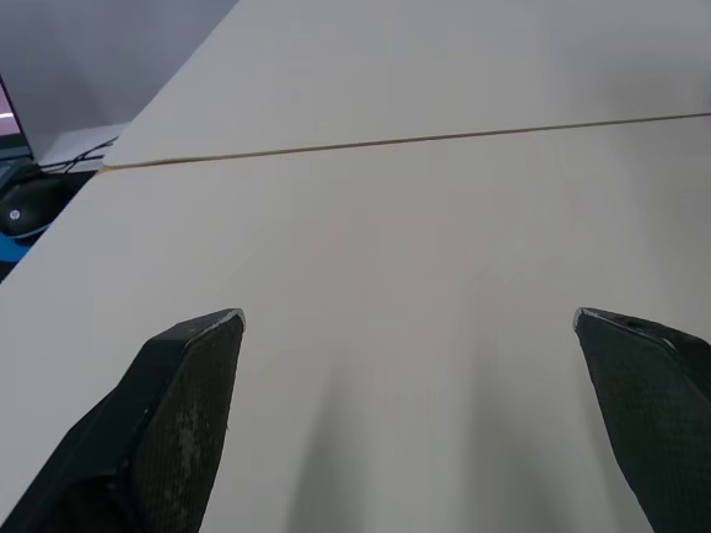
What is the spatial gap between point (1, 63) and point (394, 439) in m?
0.806

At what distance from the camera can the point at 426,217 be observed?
7.77 inches

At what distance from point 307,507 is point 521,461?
2.20 inches

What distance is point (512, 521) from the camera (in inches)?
4.39

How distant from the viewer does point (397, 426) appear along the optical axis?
0.437ft

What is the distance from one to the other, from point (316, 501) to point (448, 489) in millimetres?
34

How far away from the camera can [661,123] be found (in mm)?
223

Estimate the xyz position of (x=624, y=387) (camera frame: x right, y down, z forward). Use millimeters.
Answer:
(47, 21, 81)

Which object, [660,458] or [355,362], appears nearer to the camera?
[660,458]

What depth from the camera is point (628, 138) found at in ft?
0.717

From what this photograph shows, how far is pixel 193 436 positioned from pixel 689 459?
2.80 inches

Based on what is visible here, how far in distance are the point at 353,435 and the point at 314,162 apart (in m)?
0.147

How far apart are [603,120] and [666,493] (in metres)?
0.204

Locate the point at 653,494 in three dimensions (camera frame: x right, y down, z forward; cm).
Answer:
(4.7, 3.6, 7.3)

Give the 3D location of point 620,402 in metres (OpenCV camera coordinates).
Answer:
(0.047, 0.024, 0.083)

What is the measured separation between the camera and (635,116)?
229mm

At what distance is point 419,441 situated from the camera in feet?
0.425

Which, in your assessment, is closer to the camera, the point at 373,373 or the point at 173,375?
the point at 173,375

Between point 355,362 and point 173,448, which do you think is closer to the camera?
point 173,448

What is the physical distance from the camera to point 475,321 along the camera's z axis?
0.500 ft

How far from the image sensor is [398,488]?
0.122 m
